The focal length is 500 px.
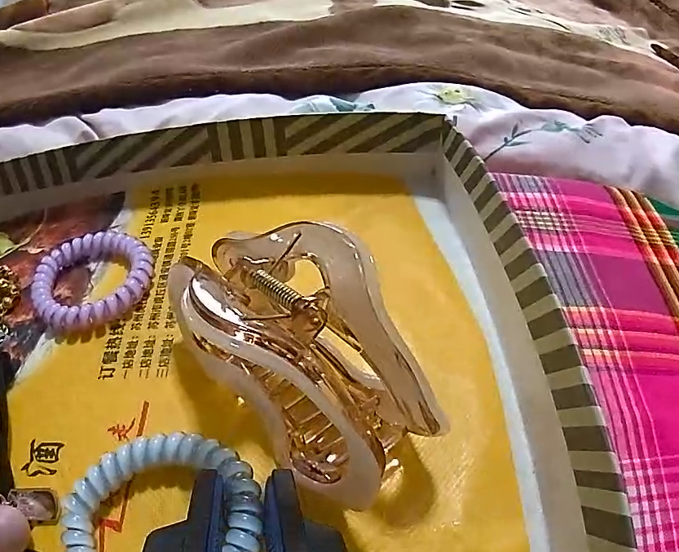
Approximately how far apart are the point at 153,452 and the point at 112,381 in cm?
3.7

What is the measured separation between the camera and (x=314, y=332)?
4.44 inches

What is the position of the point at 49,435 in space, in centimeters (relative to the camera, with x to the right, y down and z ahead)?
(-8.9, 4.8, 13.1)

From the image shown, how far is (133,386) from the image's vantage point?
146 millimetres

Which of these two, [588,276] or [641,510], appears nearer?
[641,510]

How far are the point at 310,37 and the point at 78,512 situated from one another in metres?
0.586

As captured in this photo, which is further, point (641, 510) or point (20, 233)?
point (20, 233)

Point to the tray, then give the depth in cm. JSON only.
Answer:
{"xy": [538, 302], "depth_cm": 14.2}

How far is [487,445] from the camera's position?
0.451ft

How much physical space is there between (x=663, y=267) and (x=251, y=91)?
38.1 cm

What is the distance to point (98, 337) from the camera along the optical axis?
16.1cm

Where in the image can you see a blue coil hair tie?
(154, 491)

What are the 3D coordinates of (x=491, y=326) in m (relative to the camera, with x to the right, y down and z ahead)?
(0.054, 0.016, 0.171)

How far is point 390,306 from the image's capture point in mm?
176

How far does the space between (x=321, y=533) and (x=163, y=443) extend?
0.059m

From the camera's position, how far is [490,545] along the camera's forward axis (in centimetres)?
11.5

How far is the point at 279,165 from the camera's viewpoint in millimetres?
228

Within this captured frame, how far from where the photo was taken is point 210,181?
0.228 meters

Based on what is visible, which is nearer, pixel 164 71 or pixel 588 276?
pixel 588 276
